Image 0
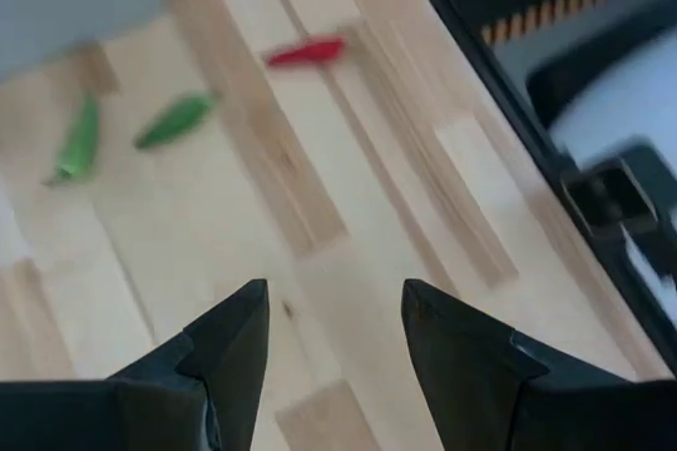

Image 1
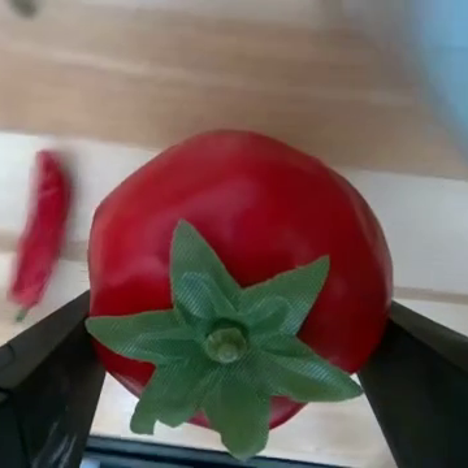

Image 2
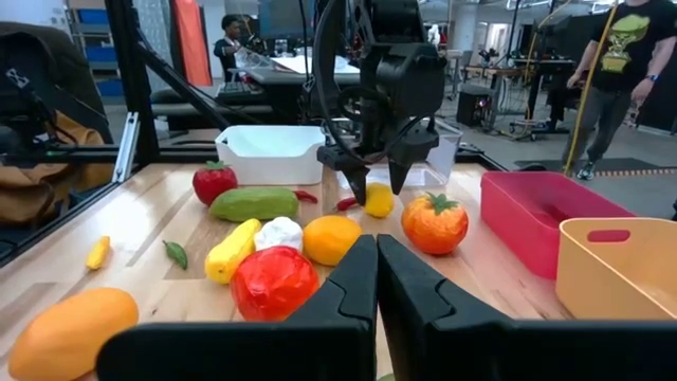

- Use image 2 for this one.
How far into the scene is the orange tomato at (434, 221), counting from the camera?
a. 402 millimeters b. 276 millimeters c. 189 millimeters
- a. 402 millimeters
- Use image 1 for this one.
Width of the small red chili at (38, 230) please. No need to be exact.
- 12 millimeters
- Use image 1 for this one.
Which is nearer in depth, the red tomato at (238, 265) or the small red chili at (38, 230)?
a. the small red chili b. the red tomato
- b. the red tomato
